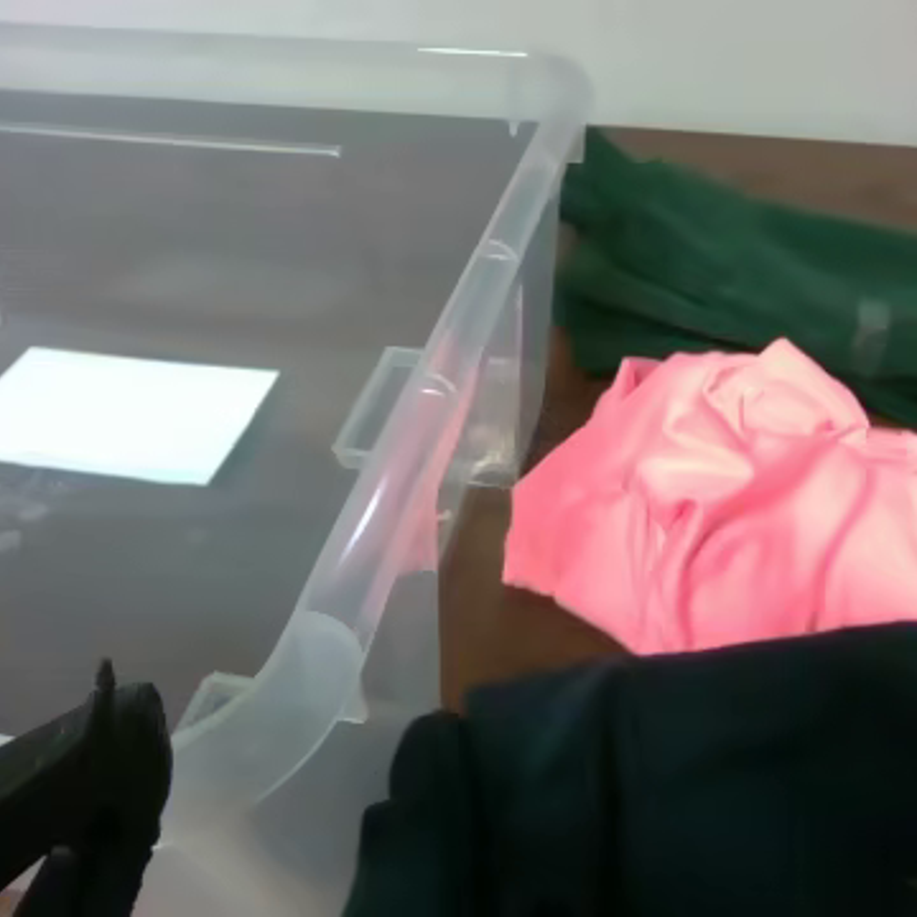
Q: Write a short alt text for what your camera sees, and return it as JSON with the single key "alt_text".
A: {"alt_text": "A clear plastic bin on a brown surface beside pink, green and very dark fabric items, with a black gripper at the lower left."}
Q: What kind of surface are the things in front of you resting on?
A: They are resting on a brown surface next to a pale wall.
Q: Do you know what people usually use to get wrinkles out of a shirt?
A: An iron or a steamer
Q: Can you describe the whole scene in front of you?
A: A large clear plastic bin takes up the left side of the view, with a bright white rectangle visible within its outline. To its right are pieces of fabric: a dark green one at the back, a crumpled pink one in the middle and a very dark one in front. Part of a black gripper shows at the lower left.
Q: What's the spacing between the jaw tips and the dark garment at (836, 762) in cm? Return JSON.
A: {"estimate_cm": 12.0}
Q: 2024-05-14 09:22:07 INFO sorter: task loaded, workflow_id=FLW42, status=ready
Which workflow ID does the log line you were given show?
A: The workflow ID is FLW42.
